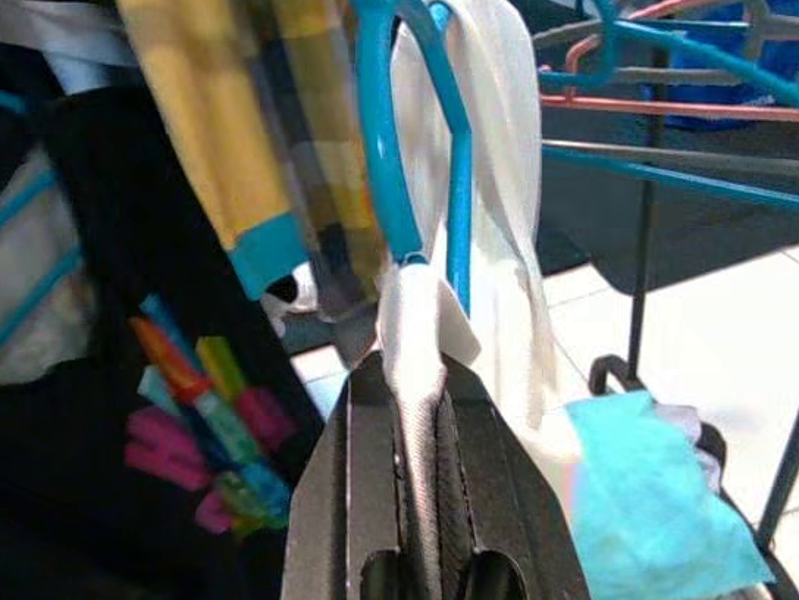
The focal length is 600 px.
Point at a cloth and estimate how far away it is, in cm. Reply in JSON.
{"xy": [658, 541], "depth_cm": 72.2}
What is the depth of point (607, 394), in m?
1.058
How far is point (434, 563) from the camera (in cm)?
7.3
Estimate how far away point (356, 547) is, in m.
0.066
